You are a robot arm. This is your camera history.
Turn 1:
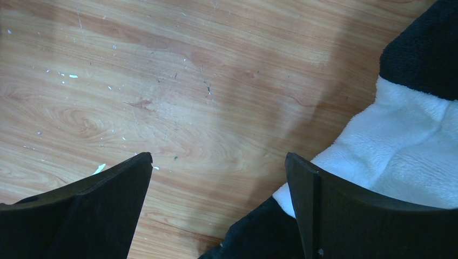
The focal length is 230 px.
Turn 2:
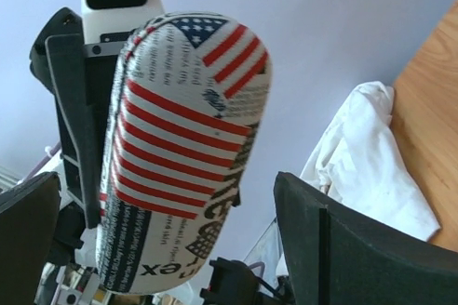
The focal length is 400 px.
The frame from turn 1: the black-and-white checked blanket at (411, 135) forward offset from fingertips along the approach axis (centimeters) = 0.8
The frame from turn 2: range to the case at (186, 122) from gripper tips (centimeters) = 2.4
